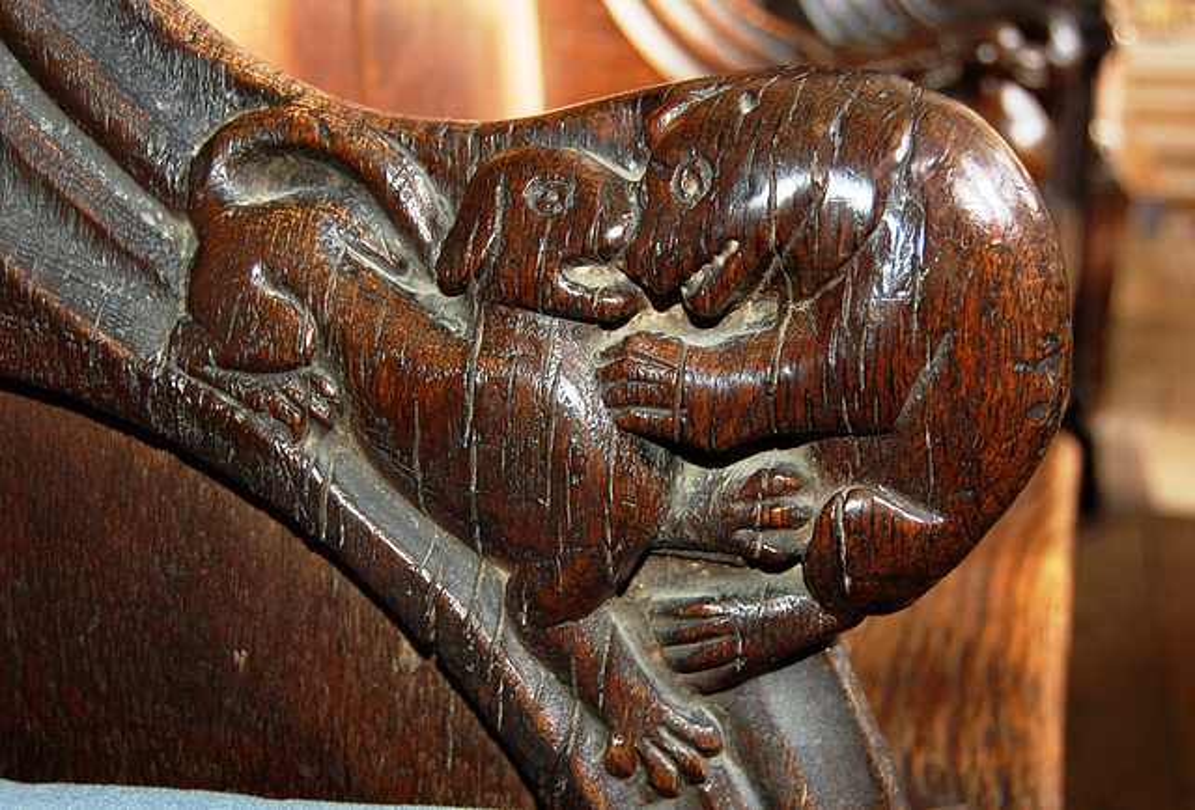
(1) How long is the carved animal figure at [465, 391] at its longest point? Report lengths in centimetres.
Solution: 16.0
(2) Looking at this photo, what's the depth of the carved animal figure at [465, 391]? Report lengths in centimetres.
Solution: 39.0
